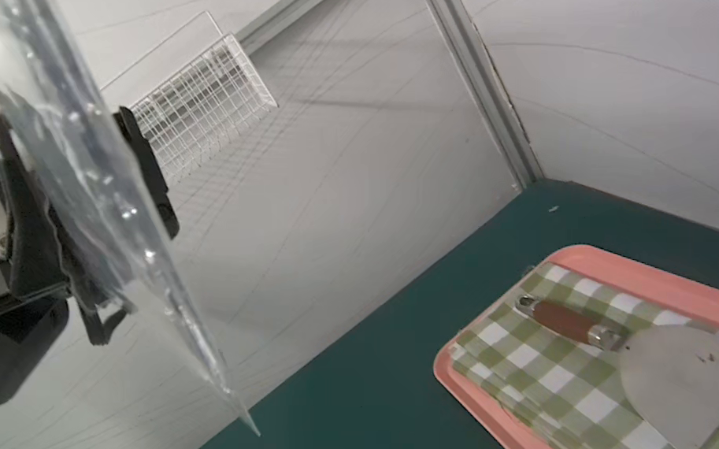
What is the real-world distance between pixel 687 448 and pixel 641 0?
13.92 inches

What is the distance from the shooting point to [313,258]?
756 mm

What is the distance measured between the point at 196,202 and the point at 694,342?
54.2cm

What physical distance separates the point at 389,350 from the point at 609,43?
400 millimetres

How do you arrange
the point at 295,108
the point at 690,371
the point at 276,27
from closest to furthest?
the point at 690,371 < the point at 276,27 < the point at 295,108

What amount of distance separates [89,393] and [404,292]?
468mm

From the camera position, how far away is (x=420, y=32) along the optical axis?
74.4 cm

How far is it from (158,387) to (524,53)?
64.7 cm

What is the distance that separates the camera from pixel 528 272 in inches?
25.46

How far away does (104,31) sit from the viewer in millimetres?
595

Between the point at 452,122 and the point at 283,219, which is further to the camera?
the point at 452,122

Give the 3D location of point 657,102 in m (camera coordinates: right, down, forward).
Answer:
(0.289, -0.112, 0.566)

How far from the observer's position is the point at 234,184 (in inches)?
27.34

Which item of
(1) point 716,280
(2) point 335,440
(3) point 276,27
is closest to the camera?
(1) point 716,280

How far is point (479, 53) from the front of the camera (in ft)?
2.487

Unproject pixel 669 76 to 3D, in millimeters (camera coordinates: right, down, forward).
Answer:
(283, -128, 535)

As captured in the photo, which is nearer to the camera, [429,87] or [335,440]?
[335,440]

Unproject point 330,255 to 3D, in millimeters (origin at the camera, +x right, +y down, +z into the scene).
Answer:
(-46, 42, 763)

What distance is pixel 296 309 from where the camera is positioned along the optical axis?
0.762m

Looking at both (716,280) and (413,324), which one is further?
(413,324)

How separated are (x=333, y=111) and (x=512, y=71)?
0.241 metres

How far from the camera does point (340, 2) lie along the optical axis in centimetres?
69.6

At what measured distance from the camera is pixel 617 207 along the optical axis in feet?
2.259
